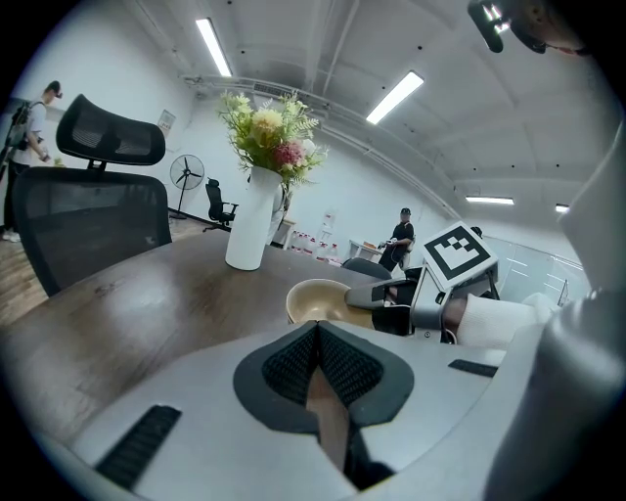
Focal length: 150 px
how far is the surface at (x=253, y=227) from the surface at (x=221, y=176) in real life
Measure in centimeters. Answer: 337 cm.
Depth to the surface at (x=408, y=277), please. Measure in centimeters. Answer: 15 cm.
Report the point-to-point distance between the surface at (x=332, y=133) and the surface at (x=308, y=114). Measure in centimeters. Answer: 59 cm.
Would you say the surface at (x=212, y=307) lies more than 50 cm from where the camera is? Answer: No.
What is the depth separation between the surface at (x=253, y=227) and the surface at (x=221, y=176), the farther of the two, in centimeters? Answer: 238 cm.
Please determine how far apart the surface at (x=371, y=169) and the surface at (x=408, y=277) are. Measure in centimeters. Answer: 379 cm.
